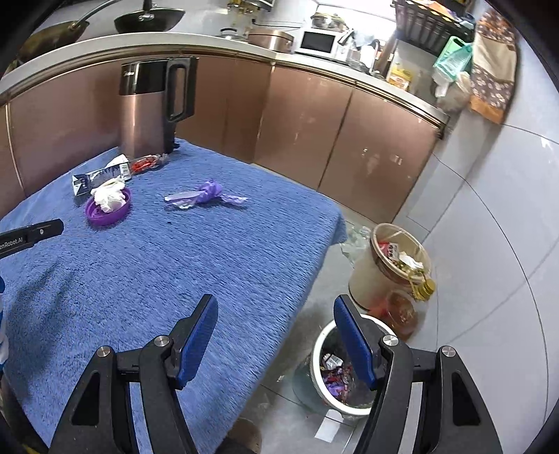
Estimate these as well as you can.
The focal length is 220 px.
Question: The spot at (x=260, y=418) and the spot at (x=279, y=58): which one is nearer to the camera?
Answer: The spot at (x=260, y=418)

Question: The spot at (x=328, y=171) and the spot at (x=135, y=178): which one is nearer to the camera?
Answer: The spot at (x=135, y=178)

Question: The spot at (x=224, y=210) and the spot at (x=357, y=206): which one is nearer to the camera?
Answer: The spot at (x=224, y=210)

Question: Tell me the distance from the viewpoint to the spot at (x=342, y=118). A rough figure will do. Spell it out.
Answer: Thirty-five inches

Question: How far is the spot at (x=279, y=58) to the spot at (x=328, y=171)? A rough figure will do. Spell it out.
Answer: Twenty-seven inches

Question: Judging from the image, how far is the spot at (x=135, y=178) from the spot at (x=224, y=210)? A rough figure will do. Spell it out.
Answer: Eight inches

